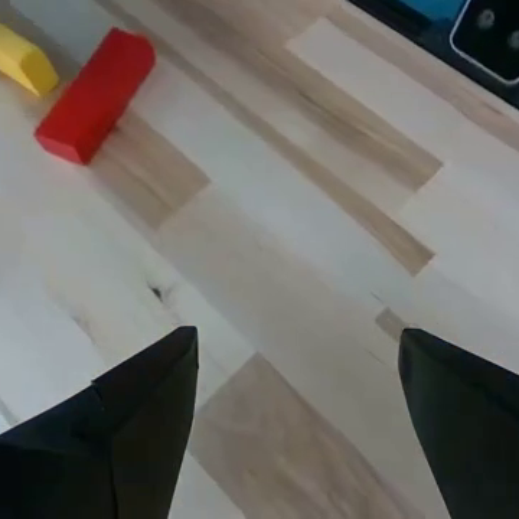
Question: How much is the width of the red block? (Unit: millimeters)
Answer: roughly 29 mm

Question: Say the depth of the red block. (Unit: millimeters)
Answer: roughly 230 mm

